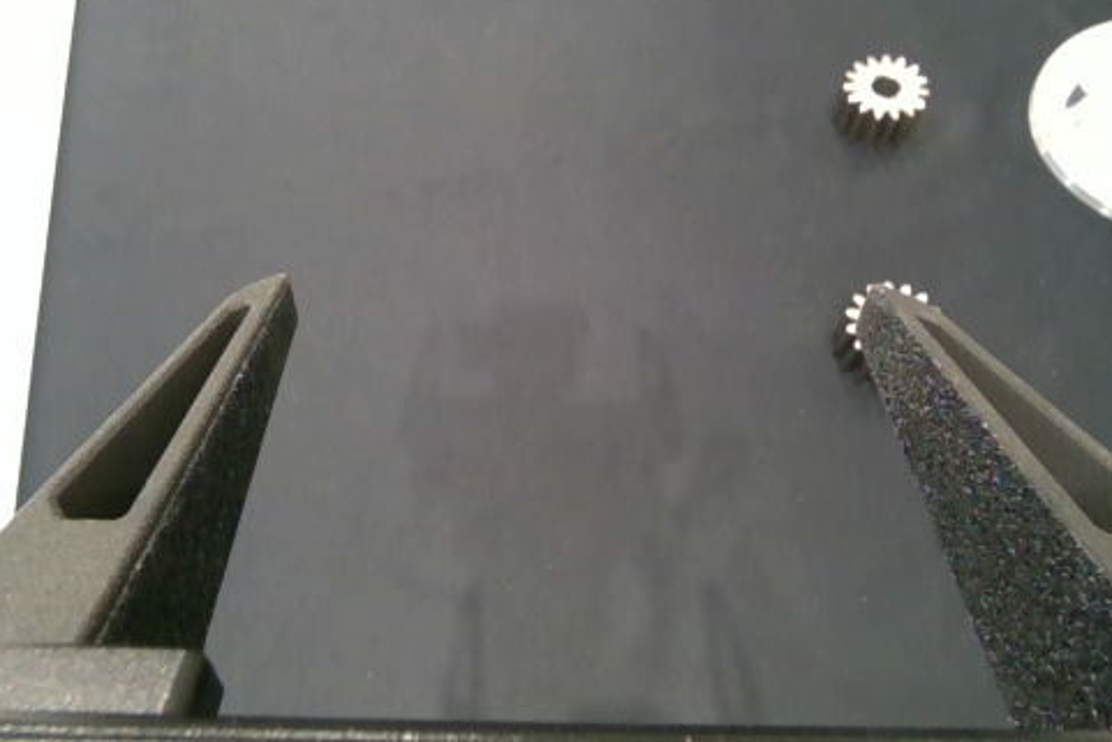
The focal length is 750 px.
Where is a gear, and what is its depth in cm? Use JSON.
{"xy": [881, 95], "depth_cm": 38.4}
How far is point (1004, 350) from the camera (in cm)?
35.0
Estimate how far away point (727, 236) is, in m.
0.388
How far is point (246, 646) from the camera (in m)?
0.330
